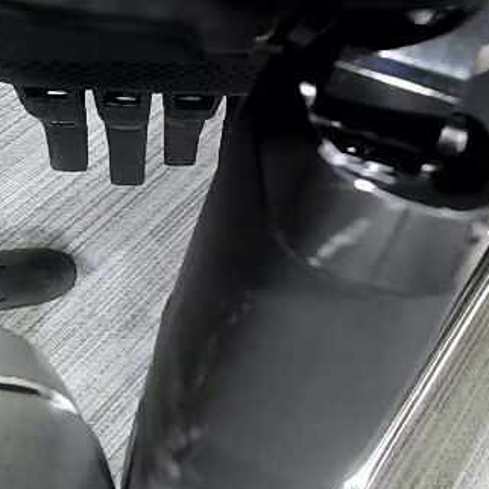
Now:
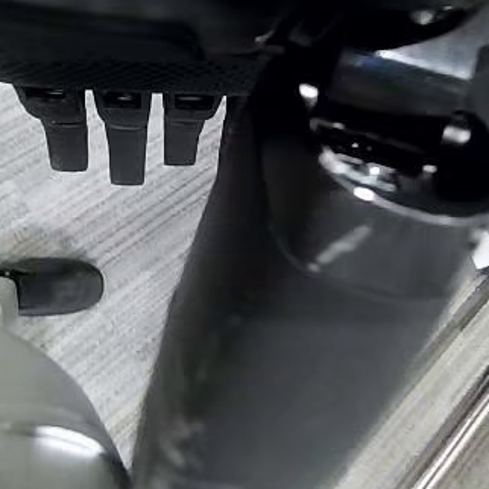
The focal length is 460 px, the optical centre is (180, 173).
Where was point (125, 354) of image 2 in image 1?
[106, 334]
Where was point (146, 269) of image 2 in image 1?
[118, 249]
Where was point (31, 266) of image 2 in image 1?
out of view
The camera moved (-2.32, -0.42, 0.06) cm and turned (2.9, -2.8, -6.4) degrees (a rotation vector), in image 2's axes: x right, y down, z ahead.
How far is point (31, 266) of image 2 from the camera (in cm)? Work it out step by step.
Same point in image 1: out of view, so can't triangulate
Depth by eye ≈ 57.3 cm
